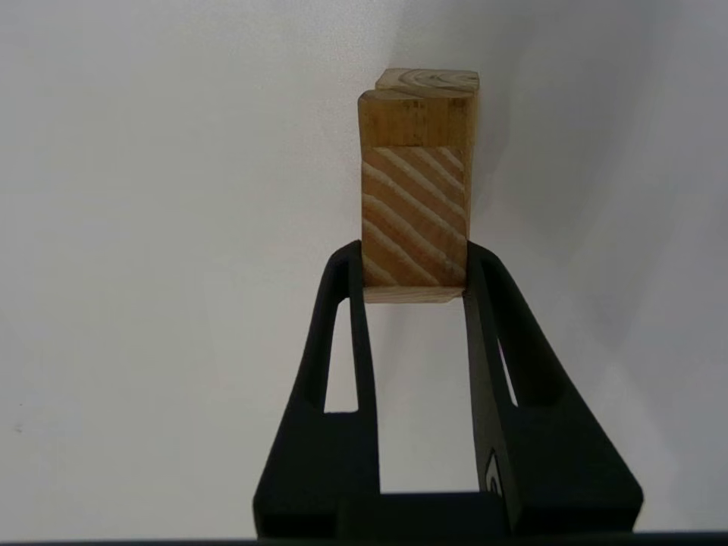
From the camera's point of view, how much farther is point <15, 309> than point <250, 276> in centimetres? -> 3.6cm
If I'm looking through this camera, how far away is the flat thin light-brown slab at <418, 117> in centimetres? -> 11.1cm
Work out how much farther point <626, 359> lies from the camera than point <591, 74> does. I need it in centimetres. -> 5.3cm
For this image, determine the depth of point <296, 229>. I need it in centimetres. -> 19.7cm
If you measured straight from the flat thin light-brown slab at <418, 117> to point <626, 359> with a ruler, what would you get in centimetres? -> 15.3cm
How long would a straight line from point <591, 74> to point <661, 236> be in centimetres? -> 6.5cm
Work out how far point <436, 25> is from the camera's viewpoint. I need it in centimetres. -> 15.0cm
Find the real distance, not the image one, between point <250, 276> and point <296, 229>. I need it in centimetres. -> 3.3cm
